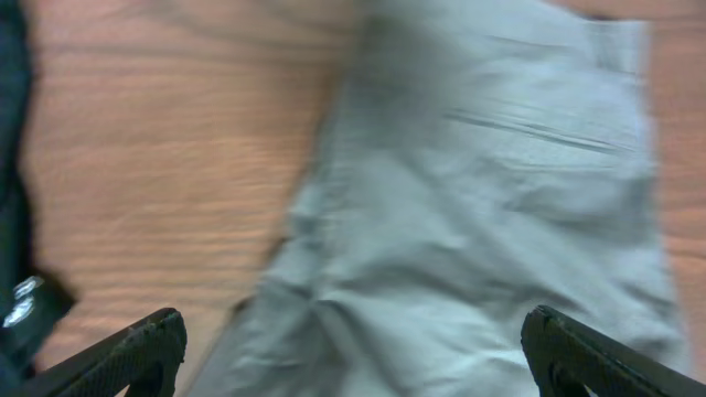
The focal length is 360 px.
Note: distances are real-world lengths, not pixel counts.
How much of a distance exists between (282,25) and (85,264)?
23.5cm

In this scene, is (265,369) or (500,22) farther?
(500,22)

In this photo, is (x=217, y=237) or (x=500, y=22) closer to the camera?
(x=217, y=237)

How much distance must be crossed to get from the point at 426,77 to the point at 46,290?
32.2 centimetres

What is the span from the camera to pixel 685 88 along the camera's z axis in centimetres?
29.6

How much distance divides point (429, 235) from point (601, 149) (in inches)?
6.29

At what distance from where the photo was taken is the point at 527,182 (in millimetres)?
284

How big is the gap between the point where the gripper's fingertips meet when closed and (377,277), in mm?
177

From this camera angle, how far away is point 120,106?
27.2 cm

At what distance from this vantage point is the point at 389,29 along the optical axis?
0.286 m

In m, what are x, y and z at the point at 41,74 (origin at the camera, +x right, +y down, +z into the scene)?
(-0.240, -0.095, 0.270)

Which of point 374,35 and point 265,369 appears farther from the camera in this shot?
point 374,35

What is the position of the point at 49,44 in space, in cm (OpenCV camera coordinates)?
(-23.5, -11.8, 27.2)

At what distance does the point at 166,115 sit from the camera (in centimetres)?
27.3

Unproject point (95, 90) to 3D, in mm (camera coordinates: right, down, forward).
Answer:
(-199, -83, 271)

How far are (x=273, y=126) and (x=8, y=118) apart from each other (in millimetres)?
186

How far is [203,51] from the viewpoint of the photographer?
27.7 cm

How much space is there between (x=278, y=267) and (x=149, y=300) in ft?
0.322

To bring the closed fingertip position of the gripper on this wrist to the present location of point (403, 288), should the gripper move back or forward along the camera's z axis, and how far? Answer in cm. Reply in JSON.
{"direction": "forward", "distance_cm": 17.7}

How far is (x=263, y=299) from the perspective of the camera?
268 mm

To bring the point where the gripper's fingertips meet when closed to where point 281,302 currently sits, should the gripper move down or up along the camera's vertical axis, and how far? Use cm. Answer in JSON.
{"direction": "down", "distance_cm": 4.4}

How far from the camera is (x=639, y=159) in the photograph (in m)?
0.290

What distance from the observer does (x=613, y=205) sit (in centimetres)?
28.7

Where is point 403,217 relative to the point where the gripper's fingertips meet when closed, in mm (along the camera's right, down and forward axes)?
(37, -19, 181)
